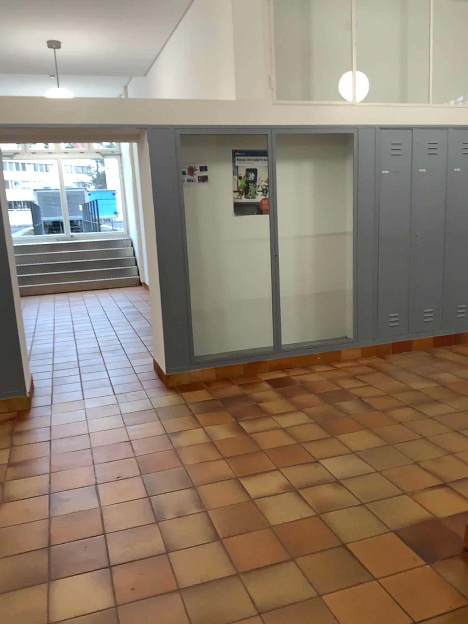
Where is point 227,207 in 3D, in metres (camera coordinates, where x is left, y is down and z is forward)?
(0.06, -0.92, 4.87)

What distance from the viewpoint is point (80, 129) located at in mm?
4031

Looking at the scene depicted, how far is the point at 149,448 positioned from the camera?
333 centimetres

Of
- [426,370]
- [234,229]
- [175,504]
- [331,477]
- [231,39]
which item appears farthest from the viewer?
[234,229]

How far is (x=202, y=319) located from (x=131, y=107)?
77.3 inches

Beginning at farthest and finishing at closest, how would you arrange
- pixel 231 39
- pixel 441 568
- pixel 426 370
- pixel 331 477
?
1. pixel 426 370
2. pixel 231 39
3. pixel 331 477
4. pixel 441 568

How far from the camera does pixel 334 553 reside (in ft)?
7.40

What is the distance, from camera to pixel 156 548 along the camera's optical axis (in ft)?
7.69

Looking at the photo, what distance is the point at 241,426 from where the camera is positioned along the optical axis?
3625mm

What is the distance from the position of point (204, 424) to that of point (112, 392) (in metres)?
1.08

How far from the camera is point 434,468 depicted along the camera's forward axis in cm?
292

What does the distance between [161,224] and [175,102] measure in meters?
1.00

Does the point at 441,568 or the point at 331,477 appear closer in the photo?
the point at 441,568

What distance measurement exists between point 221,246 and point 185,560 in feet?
10.3

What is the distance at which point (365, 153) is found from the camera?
491 cm

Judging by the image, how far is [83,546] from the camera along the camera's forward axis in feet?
7.82

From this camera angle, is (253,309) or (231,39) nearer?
(231,39)

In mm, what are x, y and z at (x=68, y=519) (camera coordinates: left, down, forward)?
(824, 1071, 2592)

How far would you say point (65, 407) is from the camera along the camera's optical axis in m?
4.11

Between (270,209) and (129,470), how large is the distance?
8.37 feet

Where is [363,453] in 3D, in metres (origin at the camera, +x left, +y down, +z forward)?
(-0.79, 0.90, 3.13)

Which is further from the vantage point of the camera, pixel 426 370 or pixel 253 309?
pixel 253 309

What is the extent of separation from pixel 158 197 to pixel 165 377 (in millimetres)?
1572
